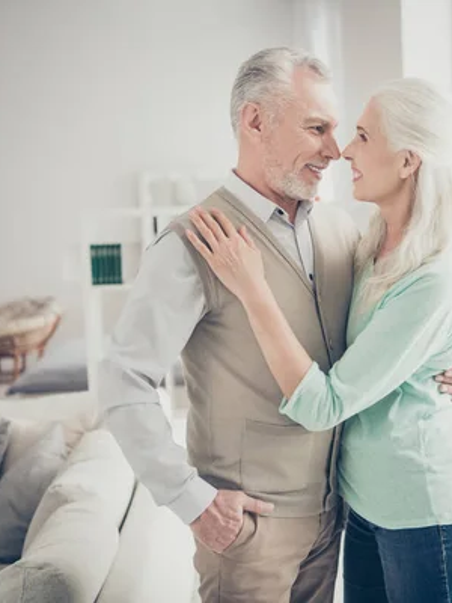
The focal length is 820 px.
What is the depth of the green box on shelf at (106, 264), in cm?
397.5
